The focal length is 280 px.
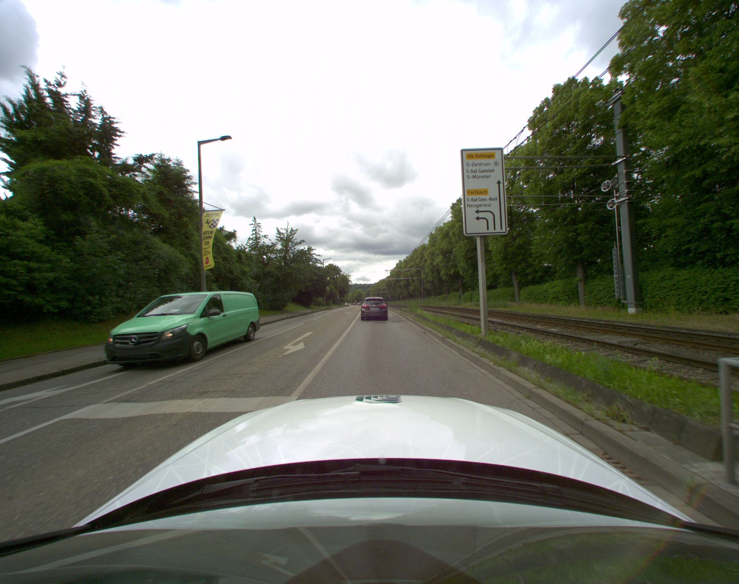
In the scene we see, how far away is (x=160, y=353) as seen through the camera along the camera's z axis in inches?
275

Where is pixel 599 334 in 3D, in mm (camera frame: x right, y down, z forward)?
(7469, 1430, 9188)

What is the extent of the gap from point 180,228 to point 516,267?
1087 inches

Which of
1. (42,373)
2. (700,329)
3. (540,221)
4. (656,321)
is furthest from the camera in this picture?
(540,221)

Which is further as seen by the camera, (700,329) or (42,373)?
(700,329)

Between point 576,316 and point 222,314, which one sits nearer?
point 222,314

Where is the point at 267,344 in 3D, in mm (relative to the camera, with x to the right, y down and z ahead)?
(-3586, 1787, 9293)

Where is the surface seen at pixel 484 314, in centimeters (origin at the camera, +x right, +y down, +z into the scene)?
(798, 170, 2011)

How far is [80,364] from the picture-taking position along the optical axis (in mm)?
6884

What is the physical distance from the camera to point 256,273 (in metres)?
28.1

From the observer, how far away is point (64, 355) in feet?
26.0

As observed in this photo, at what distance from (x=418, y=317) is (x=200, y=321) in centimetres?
1032

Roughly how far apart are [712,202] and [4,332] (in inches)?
979

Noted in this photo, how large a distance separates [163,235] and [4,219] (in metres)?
11.1

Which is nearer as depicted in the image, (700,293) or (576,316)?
(700,293)

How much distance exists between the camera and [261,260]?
33.0m

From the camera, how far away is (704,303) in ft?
37.1

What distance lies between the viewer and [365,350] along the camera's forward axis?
770 centimetres

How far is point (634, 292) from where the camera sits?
13.8m

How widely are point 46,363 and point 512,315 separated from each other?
21427 millimetres

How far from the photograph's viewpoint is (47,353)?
820 centimetres

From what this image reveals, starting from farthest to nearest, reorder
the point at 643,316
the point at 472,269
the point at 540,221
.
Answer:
the point at 472,269, the point at 540,221, the point at 643,316

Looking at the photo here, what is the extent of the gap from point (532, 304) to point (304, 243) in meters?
24.1
